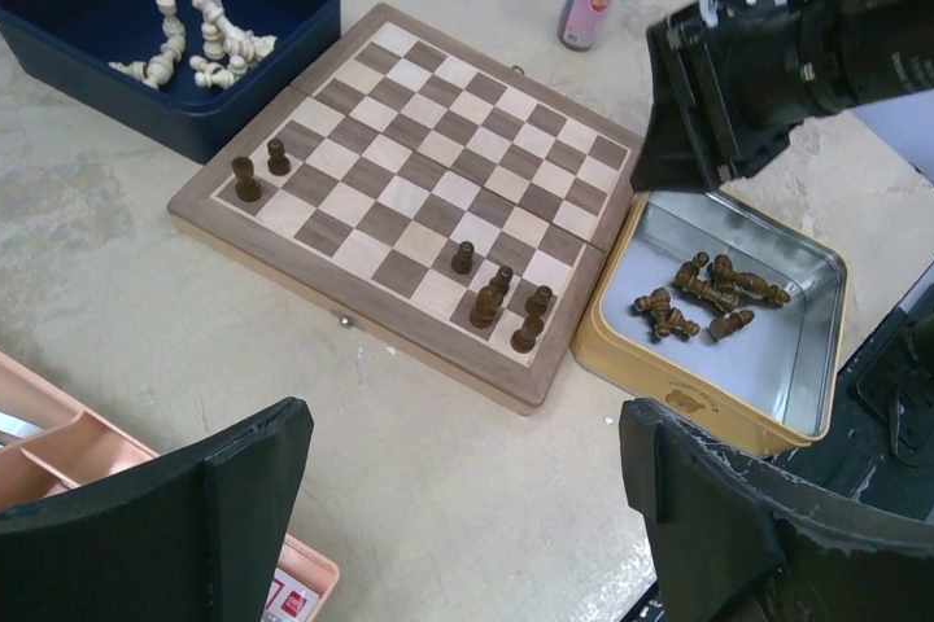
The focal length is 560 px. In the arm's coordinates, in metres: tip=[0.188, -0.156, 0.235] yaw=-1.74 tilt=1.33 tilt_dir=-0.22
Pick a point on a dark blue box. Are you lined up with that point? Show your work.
Dark blue box: pixel (178, 117)
Going straight down, the gripper lands at: (404, 528)
Offset right in the picture ≈ -0.181 m
Offset up in the picture ≈ 0.254 m
Picture right, in the arm's axes = (cos(yaw), sin(yaw)) = (cos(-1.74), sin(-1.74)) = (-0.168, -0.986)
Picture up, in the arm's axes = (-sin(yaw), cos(yaw)) = (0.986, -0.168)
Move = offset right * picture right + offset up * picture up = -0.181 * (-0.168, -0.986) + 0.254 * (0.986, -0.168) = (0.281, 0.136) m
New position = tip + move = (0.188, -0.156) + (0.281, 0.136) = (0.469, -0.020) m
Length of the move = sqrt(0.281^2 + 0.136^2) = 0.312 m
Lined up (within 0.02 m)? 0.312 >= 0.02, so no
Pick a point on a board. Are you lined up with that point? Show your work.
Board: pixel (445, 154)
Going straight down, the gripper lands at: (404, 528)
Offset right in the picture ≈ 0.006 m
Offset up in the picture ≈ 0.280 m
Picture right, in the arm's axes = (cos(yaw), sin(yaw)) = (cos(-1.74), sin(-1.74)) = (-0.168, -0.986)
Picture up, in the arm's axes = (-sin(yaw), cos(yaw)) = (0.986, -0.168)
Move = offset right * picture right + offset up * picture up = 0.006 * (-0.168, -0.986) + 0.280 * (0.986, -0.168) = (0.275, -0.053) m
New position = tip + move = (0.188, -0.156) + (0.275, -0.053) = (0.463, -0.209) m
Length of the move = sqrt(0.275^2 + (-0.053)^2) = 0.280 m
Lined up (within 0.02 m)? 0.280 >= 0.02, so no
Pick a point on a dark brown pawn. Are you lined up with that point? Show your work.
Dark brown pawn: pixel (251, 191)
Going straight down, the gripper lands at: (404, 528)
Offset right in the picture ≈ -0.126 m
Offset up in the picture ≈ 0.210 m
Picture right, in the arm's axes = (cos(yaw), sin(yaw)) = (cos(-1.74), sin(-1.74)) = (-0.168, -0.986)
Picture up, in the arm's axes = (-sin(yaw), cos(yaw)) = (0.986, -0.168)
Move = offset right * picture right + offset up * picture up = -0.126 * (-0.168, -0.986) + 0.210 * (0.986, -0.168) = (0.228, 0.089) m
New position = tip + move = (0.188, -0.156) + (0.228, 0.089) = (0.416, -0.067) m
Length of the move = sqrt(0.228^2 + 0.089^2) = 0.245 m
Lined up (within 0.02 m)? 0.245 >= 0.02, so no
